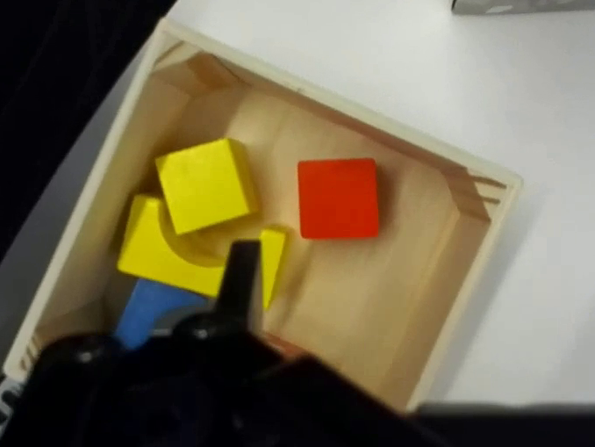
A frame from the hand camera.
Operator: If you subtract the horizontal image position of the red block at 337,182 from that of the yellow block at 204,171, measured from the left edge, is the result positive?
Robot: No
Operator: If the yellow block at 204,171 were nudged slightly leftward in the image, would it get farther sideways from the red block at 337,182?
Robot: Yes
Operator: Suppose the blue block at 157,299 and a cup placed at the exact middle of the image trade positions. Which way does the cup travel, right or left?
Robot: Left
